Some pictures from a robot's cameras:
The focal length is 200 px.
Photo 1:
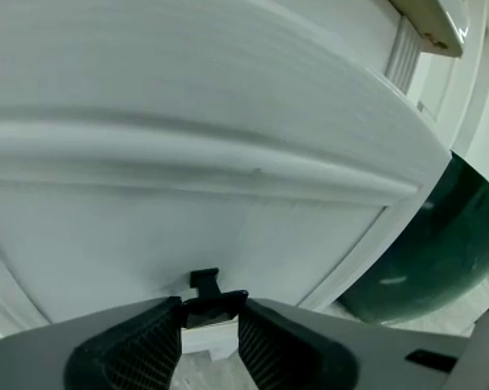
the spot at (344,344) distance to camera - 5.3 cm
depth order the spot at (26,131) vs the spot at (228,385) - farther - The spot at (228,385)
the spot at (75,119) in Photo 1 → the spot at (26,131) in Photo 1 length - 2.1 cm
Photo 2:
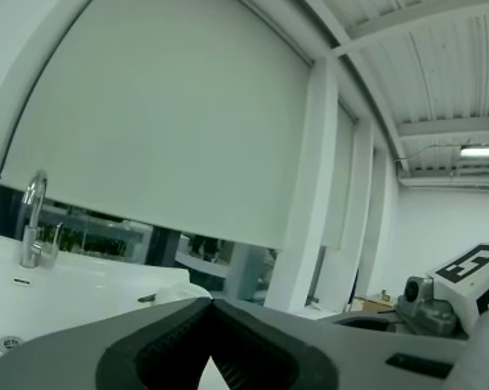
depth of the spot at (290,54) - 146.1 cm
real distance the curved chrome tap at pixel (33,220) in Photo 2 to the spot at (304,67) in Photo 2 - 202.1 cm
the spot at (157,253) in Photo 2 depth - 90.7 cm
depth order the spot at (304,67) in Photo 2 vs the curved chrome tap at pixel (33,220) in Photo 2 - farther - The spot at (304,67) in Photo 2
